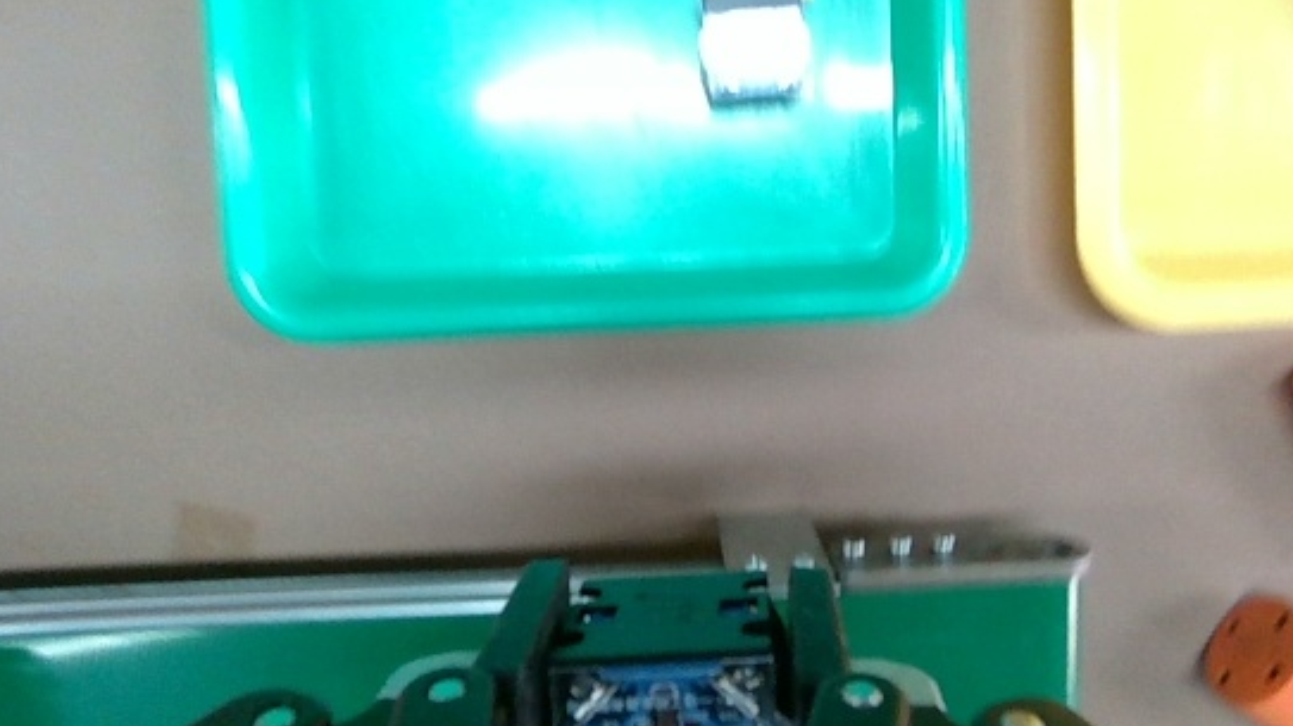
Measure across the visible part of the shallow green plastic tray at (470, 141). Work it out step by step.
Physical size ≈ 25.0 cm
Edges: (211, 27), (961, 14)
Size in pixels = √((961 - 211)² + (27 - 14)²) = 750 px
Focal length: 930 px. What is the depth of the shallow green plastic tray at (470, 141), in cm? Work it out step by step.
Depth = focal length × physical size / size in pixels = 930 × 25.0 / 750 = 31.0 cm
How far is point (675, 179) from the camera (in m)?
0.336
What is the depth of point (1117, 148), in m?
0.340
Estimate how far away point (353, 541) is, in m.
0.344
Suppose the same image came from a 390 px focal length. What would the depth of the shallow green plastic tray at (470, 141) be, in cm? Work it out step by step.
Depth = focal length × physical size / size in pixels = 390 × 25.0 / 750 = 13.0 cm
